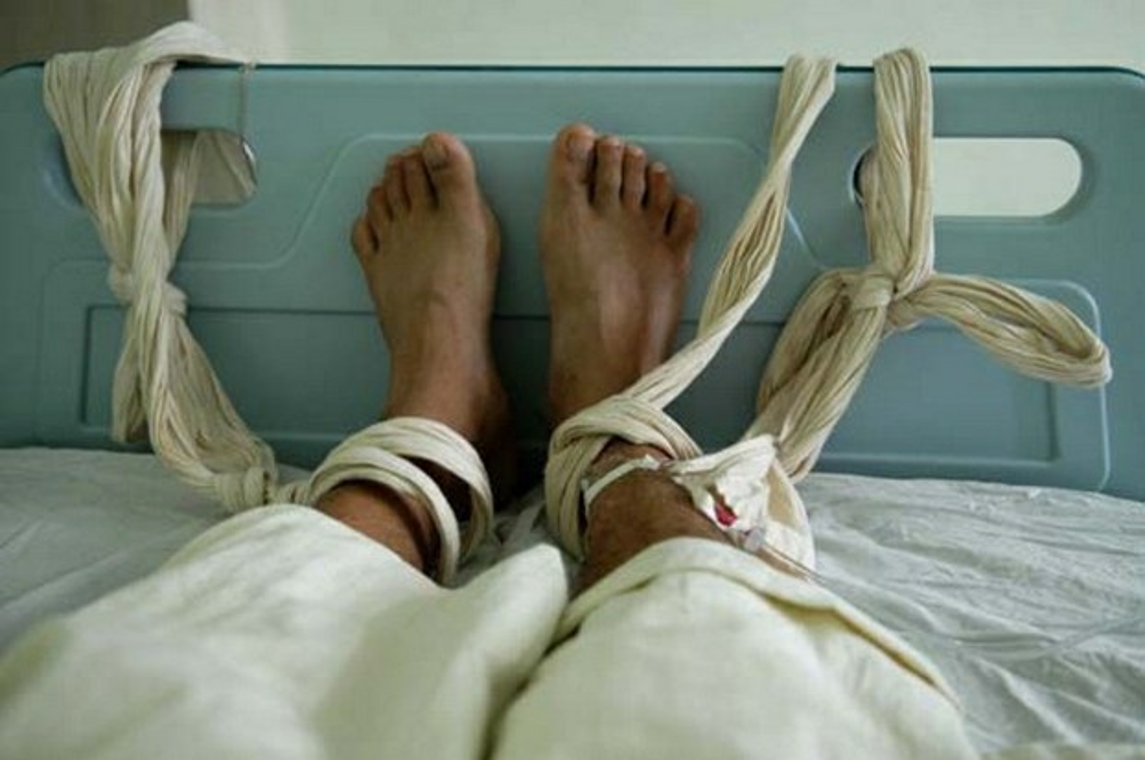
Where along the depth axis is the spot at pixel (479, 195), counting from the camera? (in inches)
31.7 in
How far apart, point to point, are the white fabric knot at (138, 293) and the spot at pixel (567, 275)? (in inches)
11.0 in
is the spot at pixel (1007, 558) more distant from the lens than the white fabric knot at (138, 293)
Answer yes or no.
No
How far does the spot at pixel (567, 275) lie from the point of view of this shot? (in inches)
31.2 in
